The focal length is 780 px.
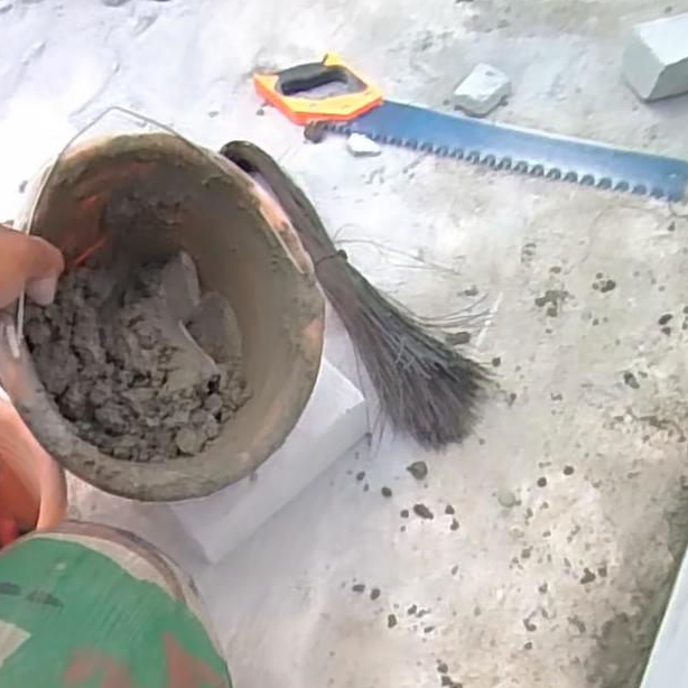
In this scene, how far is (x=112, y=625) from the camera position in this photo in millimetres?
389

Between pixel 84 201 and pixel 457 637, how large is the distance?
1.538 feet

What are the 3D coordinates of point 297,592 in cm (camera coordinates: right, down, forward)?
(-4.1, 22.0, 69.1)

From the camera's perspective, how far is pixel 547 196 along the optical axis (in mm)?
953

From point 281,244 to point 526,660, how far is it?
396 millimetres

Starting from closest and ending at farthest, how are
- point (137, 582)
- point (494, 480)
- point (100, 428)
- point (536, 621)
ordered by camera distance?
point (137, 582), point (100, 428), point (536, 621), point (494, 480)

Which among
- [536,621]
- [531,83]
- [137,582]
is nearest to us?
[137,582]

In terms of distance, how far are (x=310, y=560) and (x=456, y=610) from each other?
13.5 centimetres

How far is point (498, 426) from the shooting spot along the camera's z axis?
30.58 inches

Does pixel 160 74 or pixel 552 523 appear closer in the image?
pixel 552 523

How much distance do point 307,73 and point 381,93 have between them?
0.11m

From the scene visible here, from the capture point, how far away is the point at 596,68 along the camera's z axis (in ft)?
3.61

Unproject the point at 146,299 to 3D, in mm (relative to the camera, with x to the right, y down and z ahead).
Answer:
(-168, -38, 659)

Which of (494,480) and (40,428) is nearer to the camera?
(40,428)

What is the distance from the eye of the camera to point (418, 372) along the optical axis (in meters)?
0.75

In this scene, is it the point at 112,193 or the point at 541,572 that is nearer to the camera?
the point at 112,193

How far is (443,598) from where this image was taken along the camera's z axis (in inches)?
26.64

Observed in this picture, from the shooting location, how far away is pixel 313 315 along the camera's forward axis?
617mm

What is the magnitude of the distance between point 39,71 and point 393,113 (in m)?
0.53

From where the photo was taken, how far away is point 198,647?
430 mm

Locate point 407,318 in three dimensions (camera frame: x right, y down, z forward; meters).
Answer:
(0.065, -0.026, 0.807)

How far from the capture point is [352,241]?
922 millimetres

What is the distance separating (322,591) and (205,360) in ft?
0.76
